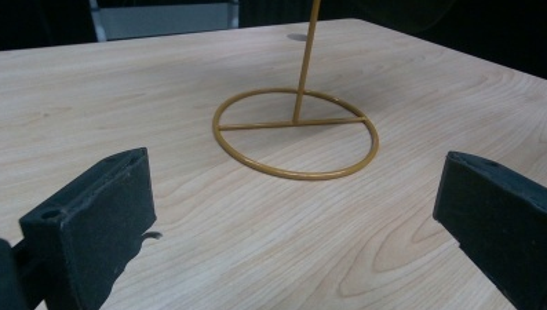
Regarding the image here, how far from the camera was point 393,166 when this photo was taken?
25.8 cm

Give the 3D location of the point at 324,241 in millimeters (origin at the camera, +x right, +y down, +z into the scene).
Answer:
(32, 54, 187)

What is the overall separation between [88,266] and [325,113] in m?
0.28

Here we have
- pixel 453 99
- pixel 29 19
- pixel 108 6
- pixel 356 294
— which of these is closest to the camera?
pixel 356 294

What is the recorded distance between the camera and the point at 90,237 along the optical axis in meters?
0.06

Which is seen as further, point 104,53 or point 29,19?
point 29,19

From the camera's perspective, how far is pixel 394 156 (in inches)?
10.61

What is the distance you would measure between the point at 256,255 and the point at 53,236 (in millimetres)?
130

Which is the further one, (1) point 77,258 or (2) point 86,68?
(2) point 86,68

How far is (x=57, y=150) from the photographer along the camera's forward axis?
0.23 m

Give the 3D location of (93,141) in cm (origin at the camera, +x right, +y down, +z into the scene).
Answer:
(-15.2, -1.2, 24.6)

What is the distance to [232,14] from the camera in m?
1.70

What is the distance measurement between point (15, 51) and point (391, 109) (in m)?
0.49

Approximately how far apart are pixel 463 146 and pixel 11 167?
1.274 ft

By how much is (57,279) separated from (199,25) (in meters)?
1.86

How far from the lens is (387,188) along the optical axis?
9.20 inches

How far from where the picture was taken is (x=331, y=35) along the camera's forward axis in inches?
22.83

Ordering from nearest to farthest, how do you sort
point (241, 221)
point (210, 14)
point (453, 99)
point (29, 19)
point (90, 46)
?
point (241, 221) → point (453, 99) → point (90, 46) → point (29, 19) → point (210, 14)

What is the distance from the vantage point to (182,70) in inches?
14.97

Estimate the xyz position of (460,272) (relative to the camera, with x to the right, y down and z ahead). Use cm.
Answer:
(11.0, 6.9, 17.9)

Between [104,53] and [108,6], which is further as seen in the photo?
[108,6]

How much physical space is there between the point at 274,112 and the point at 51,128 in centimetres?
20.6

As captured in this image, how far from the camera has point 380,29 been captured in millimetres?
655
